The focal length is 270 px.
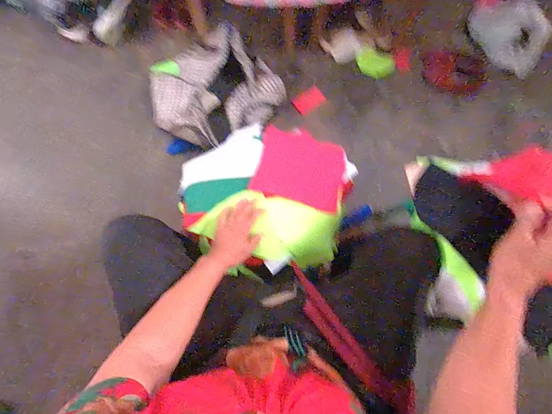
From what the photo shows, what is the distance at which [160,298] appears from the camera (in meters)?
0.439

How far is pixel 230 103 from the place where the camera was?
3.226 feet

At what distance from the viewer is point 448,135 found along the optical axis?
1049 millimetres

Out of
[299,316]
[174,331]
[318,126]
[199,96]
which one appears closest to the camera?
[174,331]

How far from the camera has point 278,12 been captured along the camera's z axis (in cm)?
95.9

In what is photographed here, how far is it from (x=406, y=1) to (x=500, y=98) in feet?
1.718

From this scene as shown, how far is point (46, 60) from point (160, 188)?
2.717 feet

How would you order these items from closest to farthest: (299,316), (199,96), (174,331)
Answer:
(174,331) → (299,316) → (199,96)

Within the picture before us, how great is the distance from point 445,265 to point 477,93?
0.916 m

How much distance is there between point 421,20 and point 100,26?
1.326 metres

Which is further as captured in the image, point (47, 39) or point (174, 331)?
point (47, 39)

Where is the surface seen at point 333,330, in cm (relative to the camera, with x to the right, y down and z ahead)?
(9.4, 20.2, 43.8)

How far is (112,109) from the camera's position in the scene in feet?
3.798

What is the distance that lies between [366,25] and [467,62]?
1.409ft

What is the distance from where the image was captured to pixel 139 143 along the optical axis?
1025 millimetres

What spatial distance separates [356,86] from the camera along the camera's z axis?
120.2 centimetres

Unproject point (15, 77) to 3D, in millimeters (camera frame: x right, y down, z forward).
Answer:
(-974, -485, 1003)

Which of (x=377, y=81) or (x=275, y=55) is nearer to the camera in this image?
(x=275, y=55)

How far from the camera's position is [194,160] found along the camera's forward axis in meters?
0.688

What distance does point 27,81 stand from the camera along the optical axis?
3.338ft

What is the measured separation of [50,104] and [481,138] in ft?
5.366

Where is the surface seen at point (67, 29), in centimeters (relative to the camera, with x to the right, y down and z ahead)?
(-89.4, -76.3, 115.0)

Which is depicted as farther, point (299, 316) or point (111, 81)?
point (111, 81)
